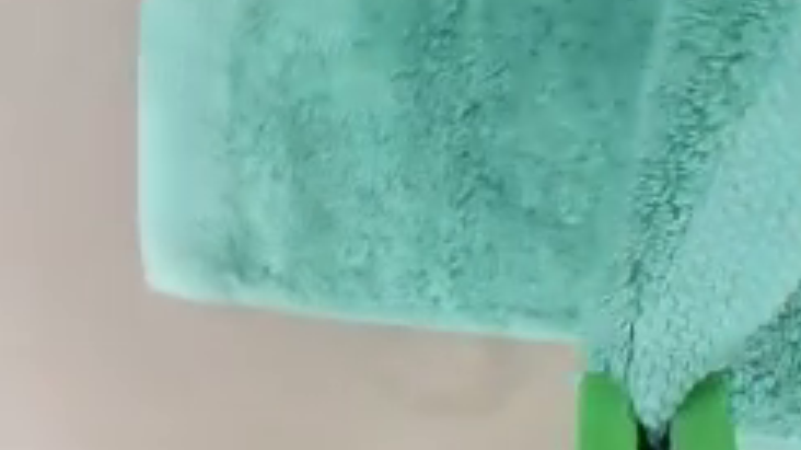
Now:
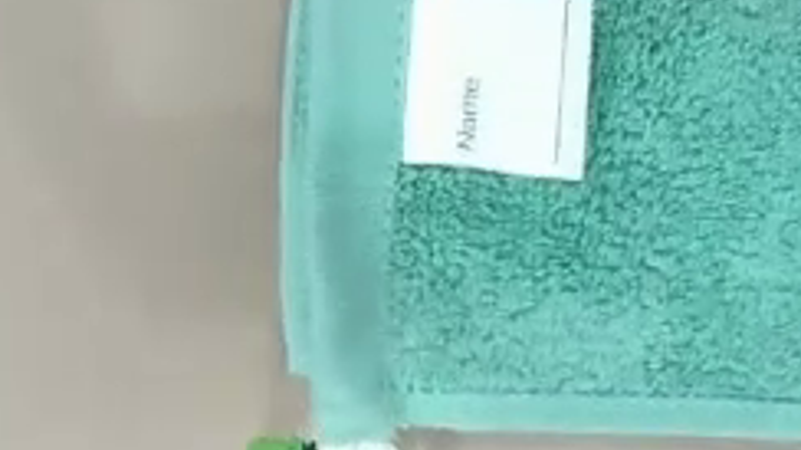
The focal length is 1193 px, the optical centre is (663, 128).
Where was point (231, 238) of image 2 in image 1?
[91, 158]
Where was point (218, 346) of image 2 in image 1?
[80, 257]
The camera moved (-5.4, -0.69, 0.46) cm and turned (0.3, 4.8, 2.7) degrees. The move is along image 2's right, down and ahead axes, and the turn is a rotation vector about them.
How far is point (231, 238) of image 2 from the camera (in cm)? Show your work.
Match in image 1: (91, 158)
Lens distortion: too large to triangulate
Estimated depth ≈ 20.5 cm
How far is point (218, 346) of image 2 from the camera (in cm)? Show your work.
Match in image 1: (80, 257)
Lens distortion: too large to triangulate
Estimated depth ≈ 21.0 cm
